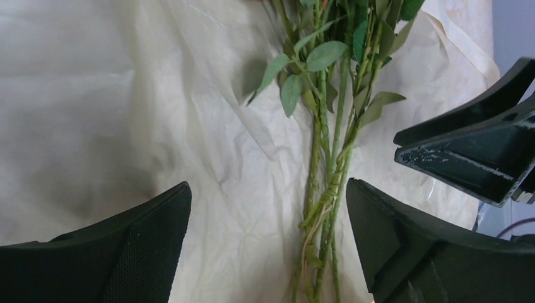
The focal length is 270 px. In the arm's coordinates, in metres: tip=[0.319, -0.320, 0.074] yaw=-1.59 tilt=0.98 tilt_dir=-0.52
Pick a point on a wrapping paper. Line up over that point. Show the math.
Wrapping paper: pixel (130, 74)
Going straight down, the gripper lands at: (227, 174)
Gap right in the picture ≈ -0.060 m
Gap up in the picture ≈ 0.062 m
Picture right, in the arm's axes = (cos(yaw), sin(yaw)) = (cos(-1.59), sin(-1.59)) = (-0.019, -1.000)
Picture up, in the arm's axes = (-sin(yaw), cos(yaw)) = (1.000, -0.019)
Move = gap right * picture right + gap up * picture up = -0.060 * (-0.019, -1.000) + 0.062 * (1.000, -0.019) = (0.063, 0.059) m
Goal = tip + move = (0.319, -0.320) + (0.063, 0.059) = (0.382, -0.261) m
Length of the move = sqrt(0.063^2 + 0.059^2) = 0.086 m
Lined up to begin with (within 0.02 m)? 0.086 >= 0.02, so no
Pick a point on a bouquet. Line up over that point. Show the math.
Bouquet: pixel (344, 39)
Going straight down, the gripper lands at: (227, 174)
Gap right in the picture ≈ 0.081 m
Gap up in the picture ≈ 0.101 m
Picture right, in the arm's axes = (cos(yaw), sin(yaw)) = (cos(-1.59), sin(-1.59)) = (-0.019, -1.000)
Picture up, in the arm's axes = (-sin(yaw), cos(yaw)) = (1.000, -0.019)
Move = gap right * picture right + gap up * picture up = 0.081 * (-0.019, -1.000) + 0.101 * (1.000, -0.019) = (0.099, -0.083) m
Goal = tip + move = (0.319, -0.320) + (0.099, -0.083) = (0.418, -0.403) m
Length of the move = sqrt(0.099^2 + (-0.083)^2) = 0.129 m
Lined up to begin with (within 0.02 m)? 0.129 >= 0.02, so no
